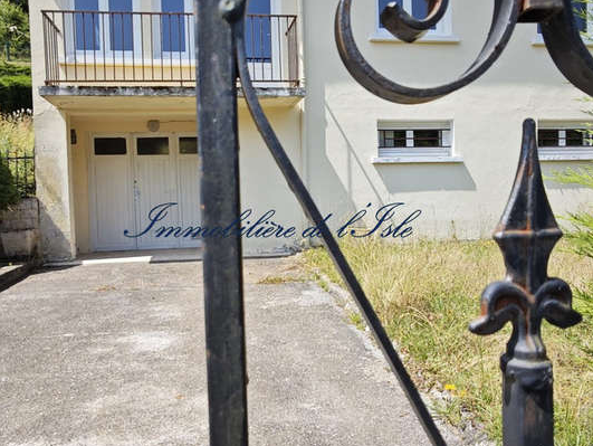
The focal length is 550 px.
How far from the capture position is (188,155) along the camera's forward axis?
10.7 m

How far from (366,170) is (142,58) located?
14.0 feet

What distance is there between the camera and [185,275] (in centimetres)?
770

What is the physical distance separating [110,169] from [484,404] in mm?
9125

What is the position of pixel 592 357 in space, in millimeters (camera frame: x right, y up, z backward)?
(1426, -650, -2718)

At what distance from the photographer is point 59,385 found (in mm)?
3545

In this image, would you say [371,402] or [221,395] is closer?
[221,395]

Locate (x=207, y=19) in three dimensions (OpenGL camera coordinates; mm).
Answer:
(-83, 186, -496)

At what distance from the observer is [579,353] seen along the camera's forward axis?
330cm

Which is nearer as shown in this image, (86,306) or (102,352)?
(102,352)

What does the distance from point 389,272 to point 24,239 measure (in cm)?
595

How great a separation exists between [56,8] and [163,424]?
25.8ft

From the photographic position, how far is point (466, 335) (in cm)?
381

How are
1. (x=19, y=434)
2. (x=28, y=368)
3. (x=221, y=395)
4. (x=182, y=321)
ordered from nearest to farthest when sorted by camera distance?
(x=221, y=395) → (x=19, y=434) → (x=28, y=368) → (x=182, y=321)

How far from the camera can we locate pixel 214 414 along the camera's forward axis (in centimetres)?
51

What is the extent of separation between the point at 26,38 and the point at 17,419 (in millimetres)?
23871

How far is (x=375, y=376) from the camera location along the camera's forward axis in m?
3.68

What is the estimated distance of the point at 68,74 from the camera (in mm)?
8789

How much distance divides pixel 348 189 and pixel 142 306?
4757mm

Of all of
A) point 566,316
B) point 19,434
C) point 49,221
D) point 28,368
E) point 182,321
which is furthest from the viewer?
point 49,221

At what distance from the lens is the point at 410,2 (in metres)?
9.33

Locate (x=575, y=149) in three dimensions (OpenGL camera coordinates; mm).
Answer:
(4944, 1314, -9956)
